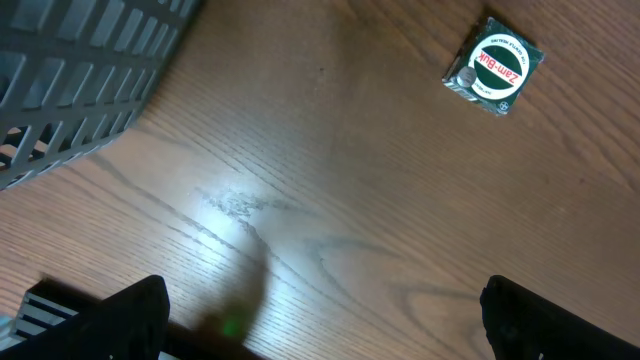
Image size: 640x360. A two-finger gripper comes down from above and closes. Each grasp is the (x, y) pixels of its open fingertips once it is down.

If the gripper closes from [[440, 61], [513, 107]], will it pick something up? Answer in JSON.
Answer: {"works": true}

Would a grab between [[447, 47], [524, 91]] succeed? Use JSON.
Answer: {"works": true}

